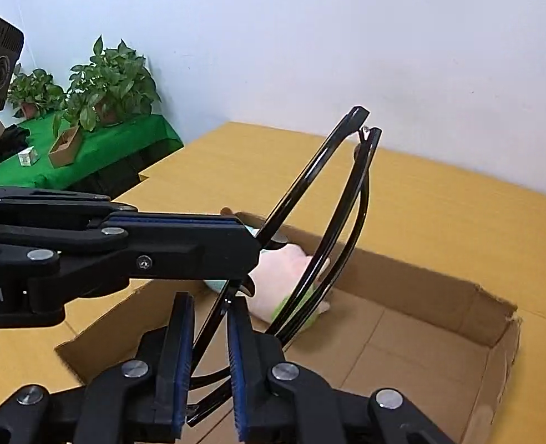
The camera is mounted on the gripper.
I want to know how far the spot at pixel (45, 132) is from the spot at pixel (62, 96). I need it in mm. 348 mm
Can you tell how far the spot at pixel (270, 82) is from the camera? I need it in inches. 35.9 in
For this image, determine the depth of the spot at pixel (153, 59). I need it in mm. 1096 mm
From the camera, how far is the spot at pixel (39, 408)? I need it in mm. 55 mm
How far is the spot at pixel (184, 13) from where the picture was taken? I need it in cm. 90.9 cm
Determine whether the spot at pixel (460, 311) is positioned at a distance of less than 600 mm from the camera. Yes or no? yes
